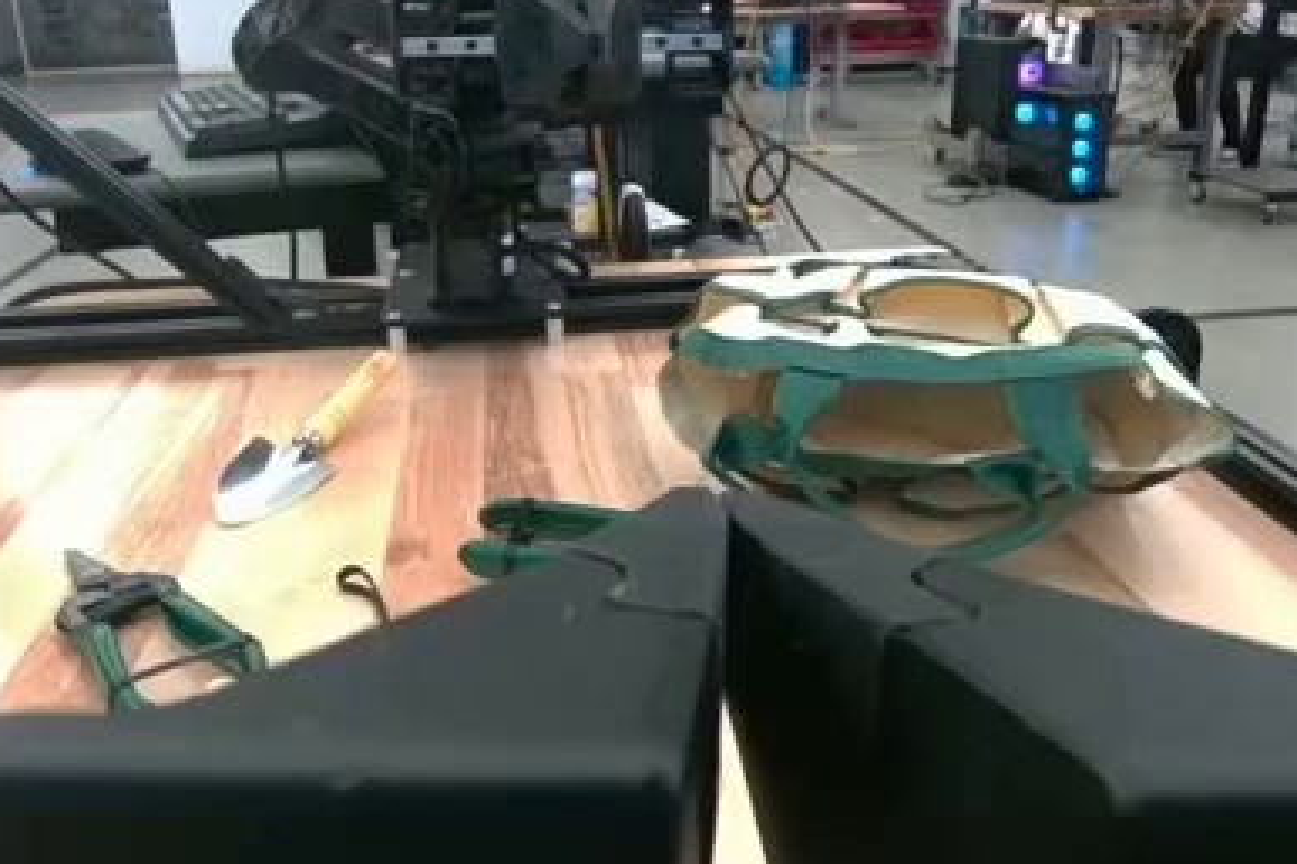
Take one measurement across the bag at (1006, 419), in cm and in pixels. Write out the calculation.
Physical size ~ 22.4 cm
Opposite edges: (674, 353), (1208, 460)
Apparent size = sqrt((1208 - 674)**2 + (460 - 353)**2) = 545 px
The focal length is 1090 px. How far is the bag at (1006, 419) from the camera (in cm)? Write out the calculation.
Distance from the camera = focal length * physical size / apparent size = 1090 * 22.4 / 545 = 44.8 cm
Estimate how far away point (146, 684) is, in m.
0.399
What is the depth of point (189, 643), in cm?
42.0
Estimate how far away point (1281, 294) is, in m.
3.445
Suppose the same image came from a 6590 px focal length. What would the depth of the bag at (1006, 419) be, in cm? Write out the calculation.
Distance from the camera = focal length * physical size / apparent size = 6590 * 22.4 / 545 = 270.9 cm
